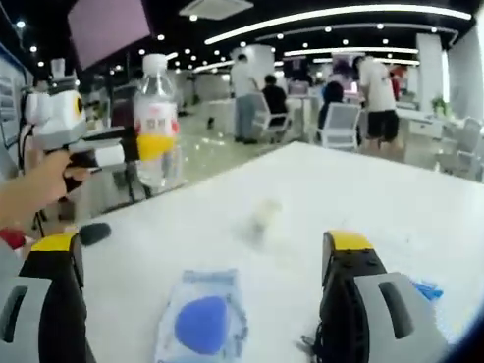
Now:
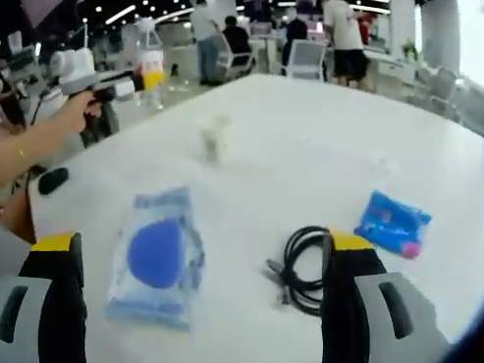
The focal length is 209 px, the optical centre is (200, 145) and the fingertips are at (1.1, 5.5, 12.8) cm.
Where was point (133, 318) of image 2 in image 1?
out of view
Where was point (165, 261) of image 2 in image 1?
[210, 332]
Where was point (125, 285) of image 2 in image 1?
[171, 350]
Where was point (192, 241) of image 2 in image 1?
[237, 317]
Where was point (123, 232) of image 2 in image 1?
[170, 303]
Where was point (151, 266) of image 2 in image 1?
[197, 335]
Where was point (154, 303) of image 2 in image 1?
out of view
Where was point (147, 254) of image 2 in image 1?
[194, 325]
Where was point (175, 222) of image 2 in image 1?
[221, 299]
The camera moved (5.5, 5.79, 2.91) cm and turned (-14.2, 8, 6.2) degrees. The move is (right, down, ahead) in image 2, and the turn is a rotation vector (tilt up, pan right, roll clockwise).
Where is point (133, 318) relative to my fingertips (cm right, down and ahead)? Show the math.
In image 1: out of view, so can't triangulate
Estimated depth ≈ 17.4 cm
Right of the camera ≈ -8.0 cm
Down from the camera ≈ 20.7 cm
Offset = (right, down, depth) - fingertips = (-8.0, 20.7, 17.4) - (1.1, 5.5, 12.8) = (-9.1, 15.2, 4.6) cm
Between the fingers? no
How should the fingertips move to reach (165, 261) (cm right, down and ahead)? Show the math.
In image 1: (210, 332)
Lens distortion: too large to triangulate
Estimated depth ≈ 23.9 cm
Right of the camera ≈ -4.6 cm
Down from the camera ≈ 15.2 cm
Offset = (right, down, depth) - fingertips = (-4.6, 15.2, 23.9) - (1.1, 5.5, 12.8) = (-5.7, 9.7, 11.1) cm
Between the fingers? no
